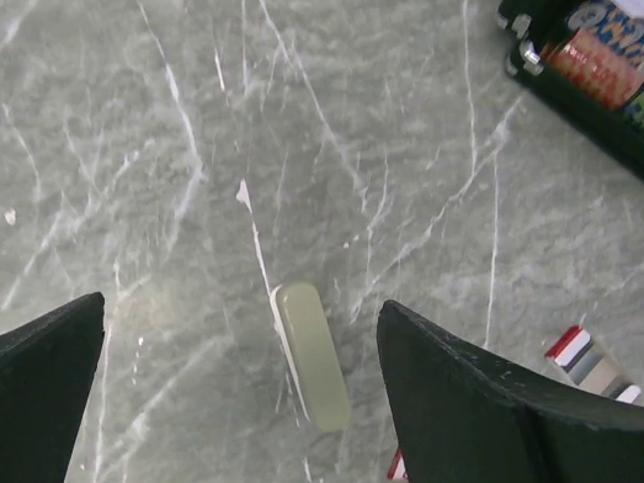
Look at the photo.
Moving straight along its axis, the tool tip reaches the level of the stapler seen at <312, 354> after 2.9 in.
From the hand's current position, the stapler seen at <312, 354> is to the right.
